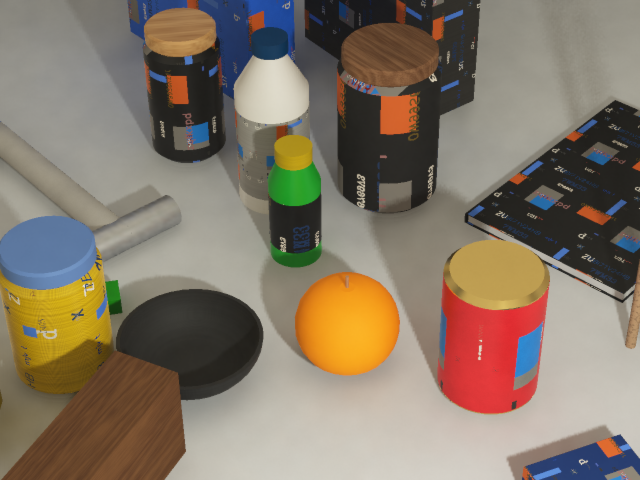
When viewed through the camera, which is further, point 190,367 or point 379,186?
point 379,186

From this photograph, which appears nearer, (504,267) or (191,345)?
(504,267)

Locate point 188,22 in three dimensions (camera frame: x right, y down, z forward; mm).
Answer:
(-113, -187, 1225)

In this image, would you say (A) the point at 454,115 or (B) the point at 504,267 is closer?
(B) the point at 504,267

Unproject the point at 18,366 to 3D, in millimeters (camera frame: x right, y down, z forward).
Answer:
(-222, 93, 1050)

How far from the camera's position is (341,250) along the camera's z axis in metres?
1.182

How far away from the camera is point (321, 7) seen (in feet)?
4.595

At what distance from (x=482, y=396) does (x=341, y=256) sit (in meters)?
0.210

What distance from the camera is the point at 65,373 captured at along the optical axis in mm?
1035

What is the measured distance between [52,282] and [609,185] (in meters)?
0.506

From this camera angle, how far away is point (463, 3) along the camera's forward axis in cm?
127.4

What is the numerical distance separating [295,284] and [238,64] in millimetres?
272

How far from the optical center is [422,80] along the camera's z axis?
3.756 feet

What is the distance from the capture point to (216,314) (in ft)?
3.596

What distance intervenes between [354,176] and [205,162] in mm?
155

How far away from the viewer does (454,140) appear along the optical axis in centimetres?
130.4

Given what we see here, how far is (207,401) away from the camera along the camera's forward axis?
1.048 m
